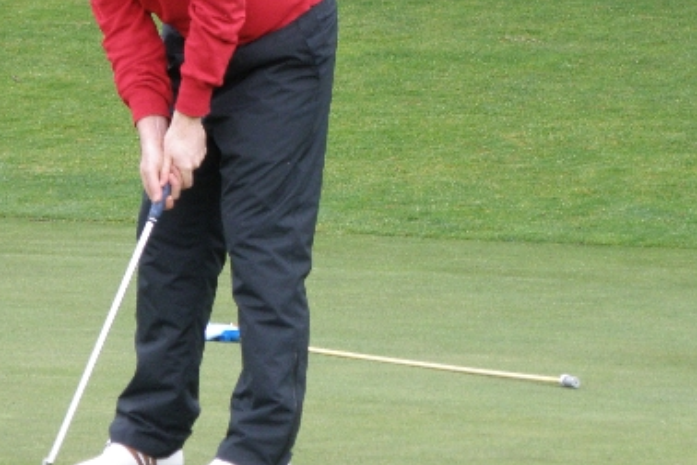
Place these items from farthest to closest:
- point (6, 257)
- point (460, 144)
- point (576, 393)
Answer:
1. point (460, 144)
2. point (6, 257)
3. point (576, 393)

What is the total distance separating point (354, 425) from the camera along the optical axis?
10.5 metres

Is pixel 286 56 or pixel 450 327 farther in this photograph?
pixel 450 327

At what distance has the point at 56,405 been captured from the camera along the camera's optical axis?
10.9 meters

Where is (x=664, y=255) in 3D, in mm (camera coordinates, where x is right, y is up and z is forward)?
(1377, -100, 19243)

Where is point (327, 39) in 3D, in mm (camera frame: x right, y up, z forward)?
(-44, 400, 9175)

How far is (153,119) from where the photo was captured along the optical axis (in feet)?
29.6

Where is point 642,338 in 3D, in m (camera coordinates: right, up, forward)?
(0.93, -0.34, 13.99)

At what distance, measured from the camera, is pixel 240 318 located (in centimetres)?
905

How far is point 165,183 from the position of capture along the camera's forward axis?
888 cm

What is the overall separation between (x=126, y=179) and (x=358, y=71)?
6.42 metres

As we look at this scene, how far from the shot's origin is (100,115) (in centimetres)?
2713

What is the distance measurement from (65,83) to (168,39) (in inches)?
769

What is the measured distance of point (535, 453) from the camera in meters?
9.72

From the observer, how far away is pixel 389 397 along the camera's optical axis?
37.0ft

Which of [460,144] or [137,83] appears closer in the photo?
[137,83]

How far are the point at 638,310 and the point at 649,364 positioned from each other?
2.52 m

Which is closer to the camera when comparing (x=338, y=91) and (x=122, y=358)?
(x=122, y=358)

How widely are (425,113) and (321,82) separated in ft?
59.8

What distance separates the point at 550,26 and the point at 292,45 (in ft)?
77.6

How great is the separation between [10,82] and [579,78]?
376cm

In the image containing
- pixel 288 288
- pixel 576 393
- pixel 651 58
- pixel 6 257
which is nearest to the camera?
pixel 288 288

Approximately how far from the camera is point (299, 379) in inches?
357
